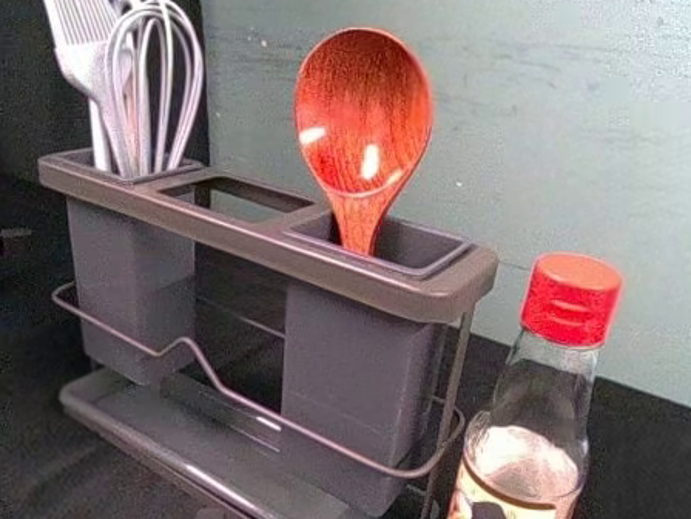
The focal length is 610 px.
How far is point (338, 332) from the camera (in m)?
0.243
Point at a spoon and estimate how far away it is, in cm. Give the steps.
Location: (361, 87)
Edge pixels: (299, 141), (426, 141)
Apparent span = 426 - 299 = 127 px
Real span ≈ 5.4 cm
Distance from the camera = focal length × real span / apparent span = 610 × 5.4 / 127 = 25.9 cm
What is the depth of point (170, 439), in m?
0.354
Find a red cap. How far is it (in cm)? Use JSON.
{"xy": [574, 291], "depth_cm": 19.7}
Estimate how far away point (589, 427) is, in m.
0.414
